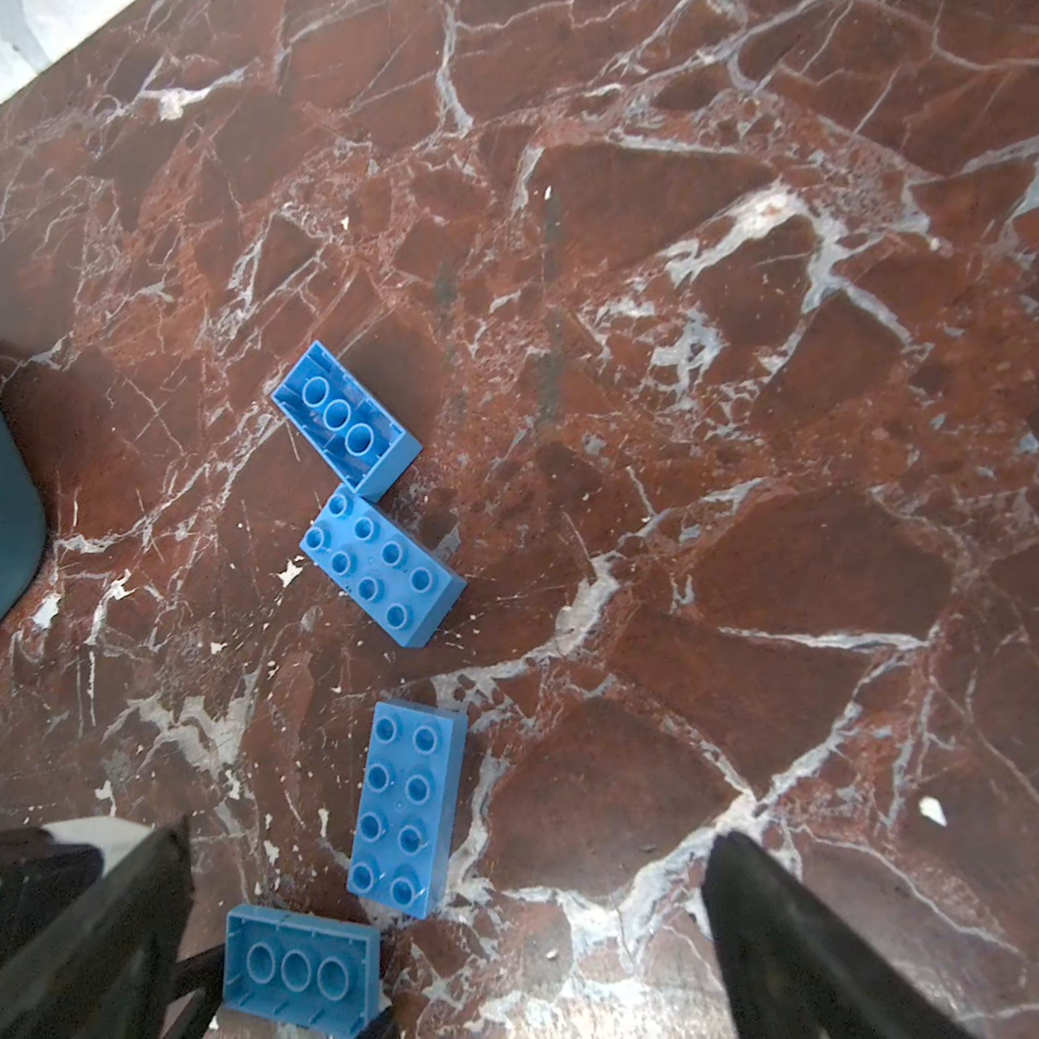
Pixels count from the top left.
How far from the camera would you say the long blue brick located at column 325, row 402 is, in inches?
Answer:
around 9.9 inches
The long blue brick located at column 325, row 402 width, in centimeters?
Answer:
around 3.2 centimeters
